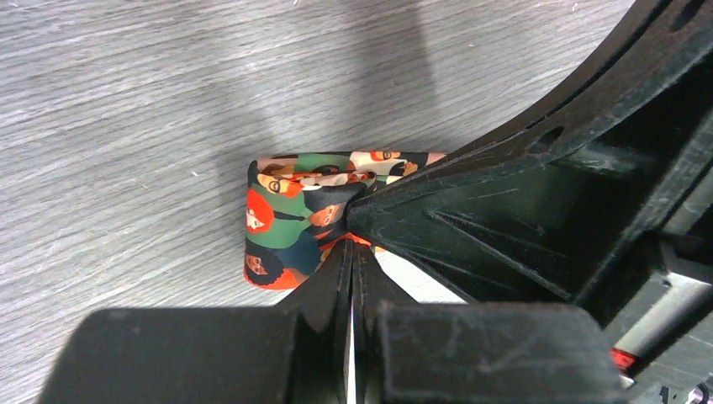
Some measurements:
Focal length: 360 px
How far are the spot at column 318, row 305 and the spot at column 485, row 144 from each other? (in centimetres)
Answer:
7.2 cm or so.
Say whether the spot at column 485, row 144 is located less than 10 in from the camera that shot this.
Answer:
Yes.
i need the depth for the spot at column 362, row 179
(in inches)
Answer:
Depth: 5.9 in.
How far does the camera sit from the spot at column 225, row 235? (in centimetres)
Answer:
The camera is 15.3 cm from the spot at column 225, row 235.
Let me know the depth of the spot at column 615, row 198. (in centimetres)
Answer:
8.9 cm from the camera.
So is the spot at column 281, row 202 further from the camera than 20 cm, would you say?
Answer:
No.
